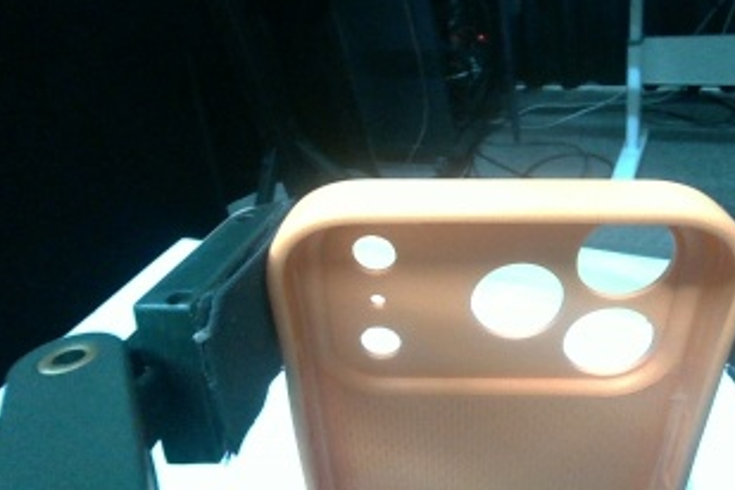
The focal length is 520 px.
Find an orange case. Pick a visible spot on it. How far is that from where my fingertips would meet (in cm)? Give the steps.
Where the fingertips would meet: at (484, 233), depth ≈ 11.2 cm
Orange case: at (472, 412), depth ≈ 9.5 cm
Ahead = object depth - fingertip depth = 9.5 - 11.2 = -1.7 cm
Right of the fingertips ≈ -0.4 cm
Down from the fingertips ≈ 3.2 cm
Total distance = √(ahead² + right² + down²) = √((-1.7)² + (-0.4)² + 3.2²) = 3.6 cm
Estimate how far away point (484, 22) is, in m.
1.983
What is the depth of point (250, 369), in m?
0.076
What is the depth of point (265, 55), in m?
1.453
